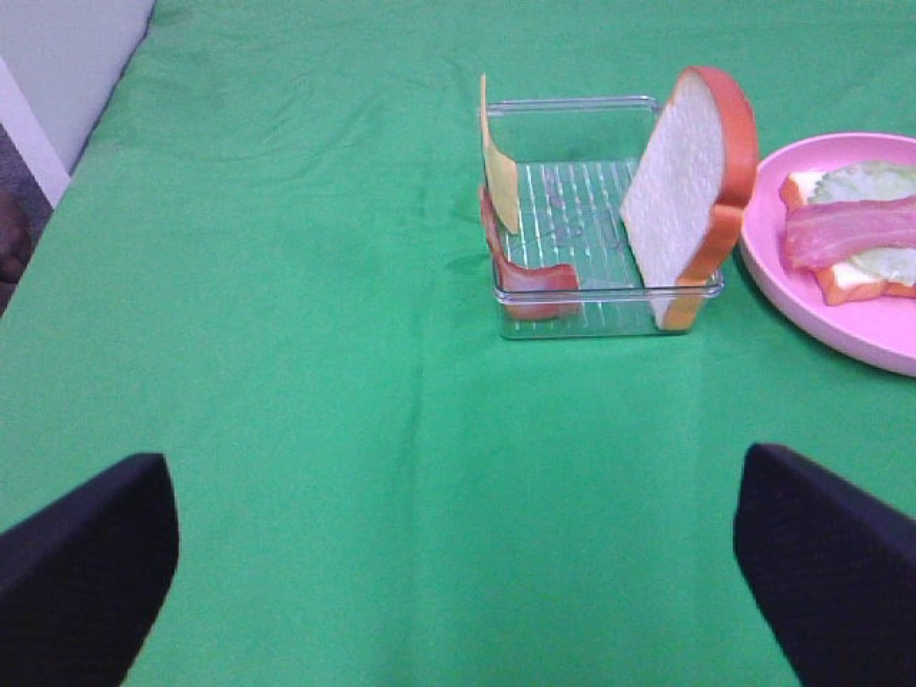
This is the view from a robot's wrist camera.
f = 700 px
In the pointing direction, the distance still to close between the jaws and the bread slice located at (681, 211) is 303 mm.
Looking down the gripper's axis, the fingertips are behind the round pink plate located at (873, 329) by 304 mm.
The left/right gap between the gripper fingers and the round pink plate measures 264 mm to the right.
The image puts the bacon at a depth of 458 mm.
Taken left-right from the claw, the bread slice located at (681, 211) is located 136 mm to the right.
